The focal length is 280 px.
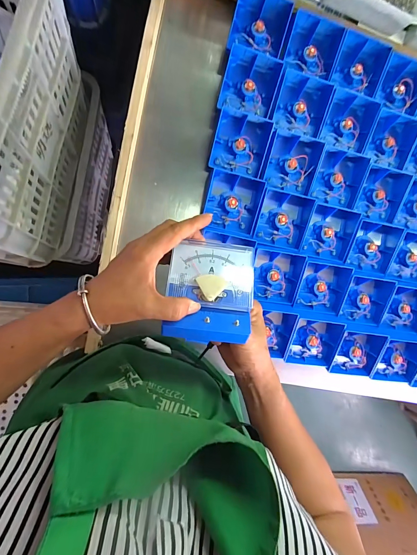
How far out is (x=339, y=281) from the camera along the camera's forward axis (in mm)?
522

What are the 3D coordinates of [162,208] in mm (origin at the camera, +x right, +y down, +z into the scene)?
(-80, -121, 482)

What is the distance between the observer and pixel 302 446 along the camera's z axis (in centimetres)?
33.0

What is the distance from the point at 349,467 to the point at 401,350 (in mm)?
1236

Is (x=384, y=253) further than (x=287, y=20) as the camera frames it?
Yes

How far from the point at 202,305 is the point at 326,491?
266 millimetres

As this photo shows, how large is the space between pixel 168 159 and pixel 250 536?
476 mm

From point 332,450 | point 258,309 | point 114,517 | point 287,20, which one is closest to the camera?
point 114,517

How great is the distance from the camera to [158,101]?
1.551 ft

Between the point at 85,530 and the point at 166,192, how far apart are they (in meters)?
0.436

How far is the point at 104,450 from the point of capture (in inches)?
7.02

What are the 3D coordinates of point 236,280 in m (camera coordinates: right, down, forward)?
(0.030, 0.004, 0.294)

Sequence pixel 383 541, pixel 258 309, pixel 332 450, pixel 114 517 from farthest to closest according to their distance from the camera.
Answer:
pixel 332 450
pixel 383 541
pixel 258 309
pixel 114 517

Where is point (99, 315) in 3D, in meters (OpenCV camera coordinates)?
(-0.100, 0.035, 0.253)

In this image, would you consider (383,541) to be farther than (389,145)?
Yes

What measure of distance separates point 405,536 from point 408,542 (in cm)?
2.1

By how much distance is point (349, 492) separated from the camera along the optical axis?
1.340 metres

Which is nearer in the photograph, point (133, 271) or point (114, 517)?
point (114, 517)

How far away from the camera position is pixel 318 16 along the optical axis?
18.38 inches

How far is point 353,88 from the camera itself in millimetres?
505

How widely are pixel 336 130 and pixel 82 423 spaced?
583 millimetres

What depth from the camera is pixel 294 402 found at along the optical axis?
1.545 m

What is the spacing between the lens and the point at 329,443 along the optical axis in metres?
1.480
